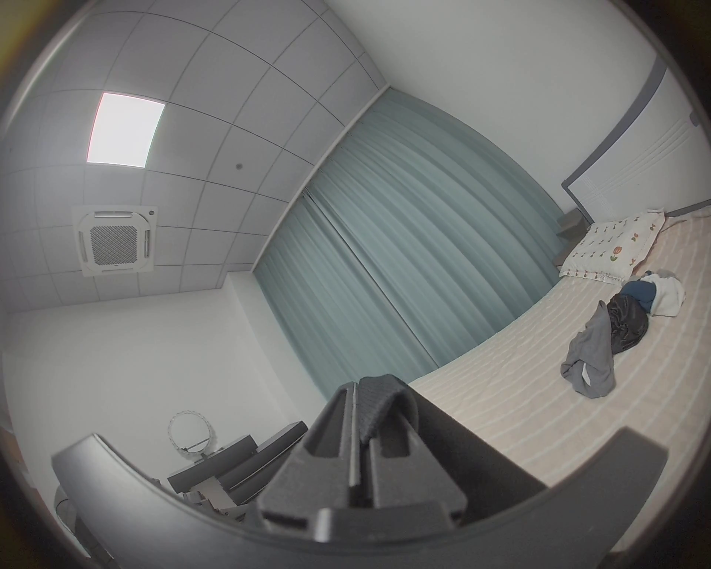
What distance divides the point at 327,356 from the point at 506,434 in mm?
2070

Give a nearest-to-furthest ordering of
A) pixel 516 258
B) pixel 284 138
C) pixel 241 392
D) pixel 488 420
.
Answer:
1. pixel 488 420
2. pixel 516 258
3. pixel 284 138
4. pixel 241 392

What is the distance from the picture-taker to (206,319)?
91.62 inches

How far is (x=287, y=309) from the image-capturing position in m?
2.585

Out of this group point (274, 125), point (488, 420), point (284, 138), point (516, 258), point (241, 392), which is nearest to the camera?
point (488, 420)

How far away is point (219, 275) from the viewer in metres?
2.577

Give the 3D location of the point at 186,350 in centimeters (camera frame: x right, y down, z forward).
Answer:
(-215.1, 83.4, 187.3)

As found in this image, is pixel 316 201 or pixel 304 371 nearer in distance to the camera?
pixel 316 201

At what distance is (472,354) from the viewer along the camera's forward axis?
3.701 feet

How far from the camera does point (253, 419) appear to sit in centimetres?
190.9

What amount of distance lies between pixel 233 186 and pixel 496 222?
8.247ft

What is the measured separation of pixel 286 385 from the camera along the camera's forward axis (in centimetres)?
217.8

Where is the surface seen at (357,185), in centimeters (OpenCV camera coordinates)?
(2.7, -106.1, 189.8)

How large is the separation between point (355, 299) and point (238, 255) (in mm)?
1889

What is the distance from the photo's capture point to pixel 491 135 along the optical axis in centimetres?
112.8

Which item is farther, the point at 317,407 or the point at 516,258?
the point at 317,407

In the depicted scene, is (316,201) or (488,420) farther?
(316,201)

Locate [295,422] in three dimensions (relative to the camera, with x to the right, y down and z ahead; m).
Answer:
(-0.755, 1.742, 2.049)

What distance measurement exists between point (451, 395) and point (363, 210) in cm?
173.2

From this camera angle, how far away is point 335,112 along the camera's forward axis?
162.6 centimetres

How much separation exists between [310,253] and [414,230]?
4.102 ft

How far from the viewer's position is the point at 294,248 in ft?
7.985

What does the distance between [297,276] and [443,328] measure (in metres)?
1.824
